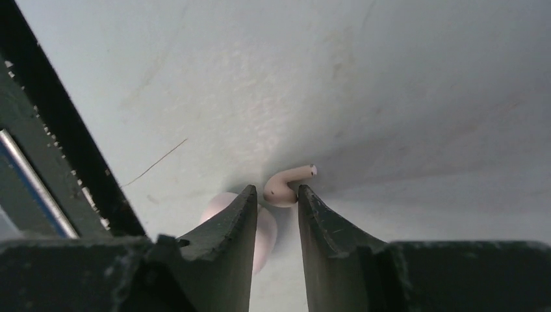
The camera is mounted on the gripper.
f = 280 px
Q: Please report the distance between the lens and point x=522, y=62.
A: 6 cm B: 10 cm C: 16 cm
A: B
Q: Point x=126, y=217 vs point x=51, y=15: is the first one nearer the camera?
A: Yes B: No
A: B
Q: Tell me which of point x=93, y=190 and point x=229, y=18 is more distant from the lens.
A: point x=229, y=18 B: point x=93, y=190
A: B
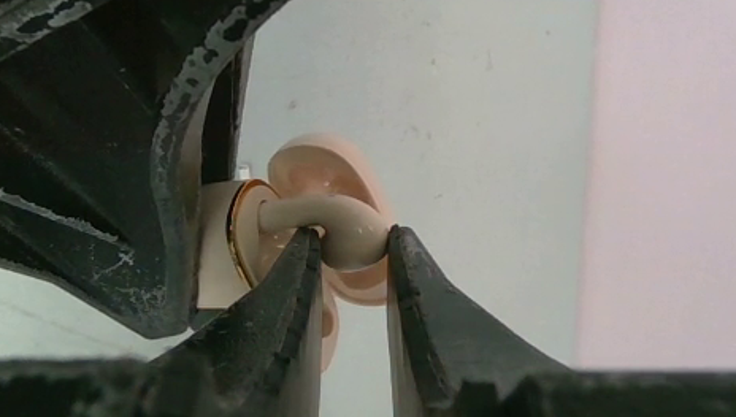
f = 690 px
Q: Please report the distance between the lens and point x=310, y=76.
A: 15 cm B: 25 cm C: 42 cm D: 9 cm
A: C
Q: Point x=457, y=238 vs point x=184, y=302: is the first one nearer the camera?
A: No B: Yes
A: A
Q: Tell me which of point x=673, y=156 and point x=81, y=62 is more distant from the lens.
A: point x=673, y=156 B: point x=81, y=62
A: A
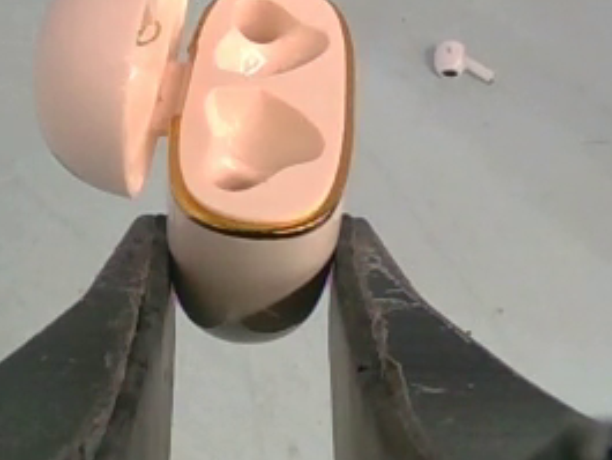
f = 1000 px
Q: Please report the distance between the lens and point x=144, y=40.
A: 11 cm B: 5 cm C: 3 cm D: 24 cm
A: A
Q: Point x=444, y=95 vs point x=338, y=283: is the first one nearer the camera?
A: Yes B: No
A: B
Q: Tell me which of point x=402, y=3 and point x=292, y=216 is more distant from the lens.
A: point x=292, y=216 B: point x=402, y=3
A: B
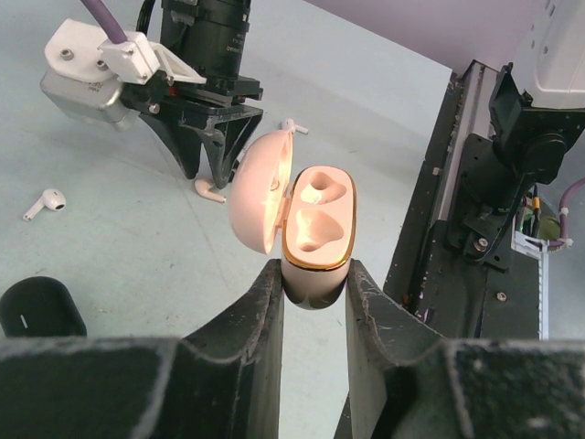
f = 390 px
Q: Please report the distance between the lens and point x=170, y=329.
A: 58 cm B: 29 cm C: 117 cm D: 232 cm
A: B
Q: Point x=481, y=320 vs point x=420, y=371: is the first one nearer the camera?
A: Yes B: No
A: B
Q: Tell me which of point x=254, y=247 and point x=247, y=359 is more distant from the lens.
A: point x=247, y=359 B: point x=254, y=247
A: B
